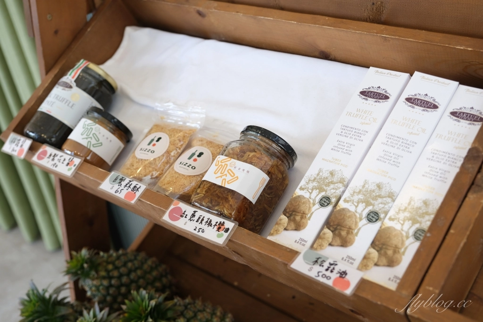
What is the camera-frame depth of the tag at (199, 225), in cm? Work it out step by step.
Edge pixels: (166, 211), (231, 235)
True span across the line of sight ≈ 8.6 cm
Apparent span = √((231 − 166)² + (235 − 211)²) = 69 px
Focal length ≈ 560 px
Depth = focal length × true span ÷ apparent span = 560 × 8.6 ÷ 69 = 69.8 cm
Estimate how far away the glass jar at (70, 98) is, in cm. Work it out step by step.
Edge pixels: (35, 141), (105, 71)
True span across the line of sight ≈ 16.7 cm
Apparent span = √((105 − 35)² + (141 − 71)²) = 99 px
Depth = focal length × true span ÷ apparent span = 560 × 16.7 ÷ 99 = 94.5 cm
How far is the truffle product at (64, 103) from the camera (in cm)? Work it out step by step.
Edge pixels: (104, 70), (34, 140)
True span across the line of sight ≈ 16.8 cm
Apparent span = √((104 − 34)² + (140 − 70)²) = 99 px
Depth = focal length × true span ÷ apparent span = 560 × 16.8 ÷ 99 = 95.0 cm
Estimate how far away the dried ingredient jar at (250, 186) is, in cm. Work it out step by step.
Edge pixels: (274, 133), (224, 217)
True span across the line of sight ≈ 12.4 cm
Apparent span = √((274 − 224)² + (217 − 133)²) = 98 px
Depth = focal length × true span ÷ apparent span = 560 × 12.4 ÷ 98 = 70.9 cm
